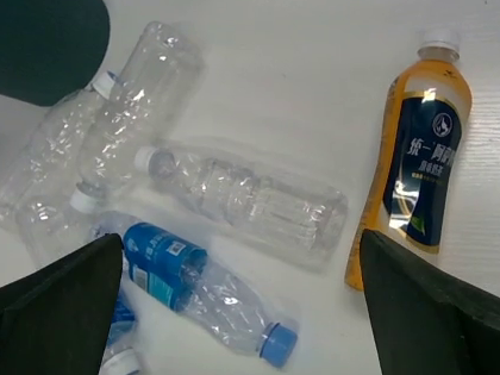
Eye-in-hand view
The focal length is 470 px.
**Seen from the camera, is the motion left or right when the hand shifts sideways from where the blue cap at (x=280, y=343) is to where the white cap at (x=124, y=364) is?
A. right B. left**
B

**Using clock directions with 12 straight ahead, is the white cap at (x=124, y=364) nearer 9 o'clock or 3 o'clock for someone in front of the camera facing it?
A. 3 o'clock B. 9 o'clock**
A

